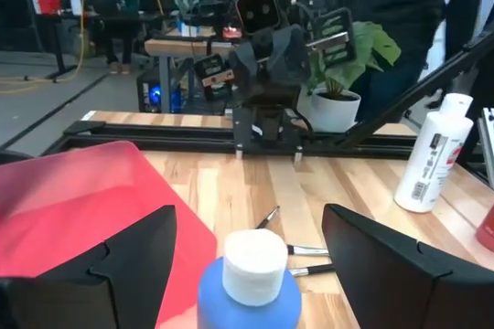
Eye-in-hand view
- need to line the fingers up with the white cap at (x=456, y=101), which way, left or right? Answer in JSON.
- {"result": "right"}
- In the wrist camera, up or down from the end effector centerline, how far is the white cap at (x=456, y=101) in inches? Answer in JSON. Use signs: + is down.
- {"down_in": -0.4}
